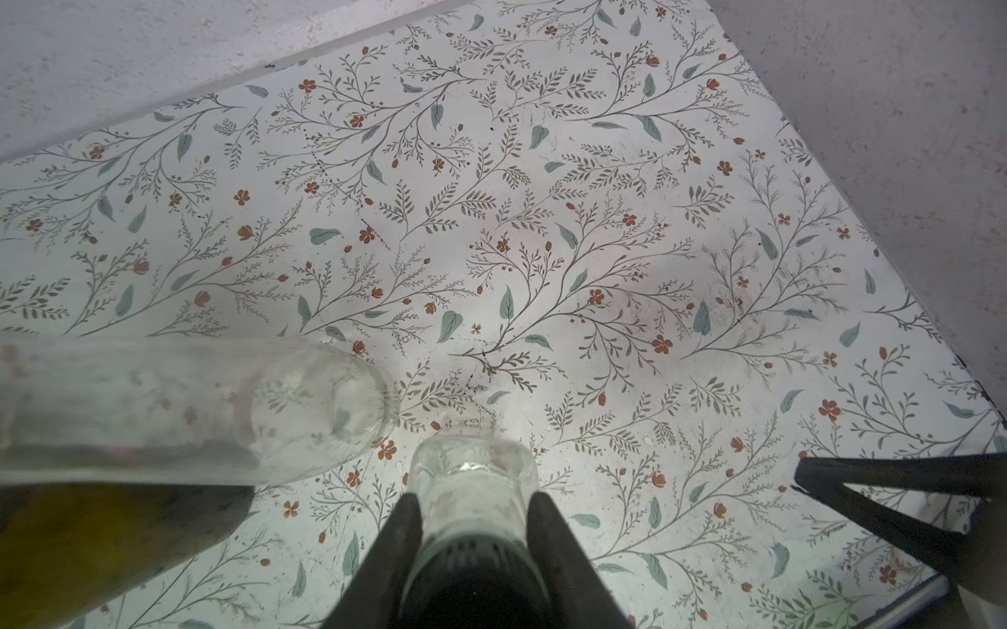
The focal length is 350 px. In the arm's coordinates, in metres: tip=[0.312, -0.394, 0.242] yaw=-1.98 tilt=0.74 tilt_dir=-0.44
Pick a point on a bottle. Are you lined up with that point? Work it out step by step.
Bottle: at (103, 426)
Going straight down, the gripper lands at: (479, 509)
Offset right in the image ≈ -0.336 m
Offset up in the image ≈ 0.012 m
Image right, in the arm's axes = (cos(yaw), sin(yaw)) = (cos(-1.98), sin(-1.98)) = (-0.398, -0.917)
Image up, in the arm's axes = (-sin(yaw), cos(yaw)) = (0.917, -0.398)
Move = offset right × image right + offset up × image up = -0.336 × (-0.398, -0.917) + 0.012 × (0.917, -0.398) = (0.145, 0.303) m
Goal = tip + move = (0.312, -0.394) + (0.145, 0.303) = (0.457, -0.091) m
Distance to move = √(0.145² + 0.303²) = 0.336 m
Lined up (within 0.02 m)? 0.336 ≥ 0.02, so no
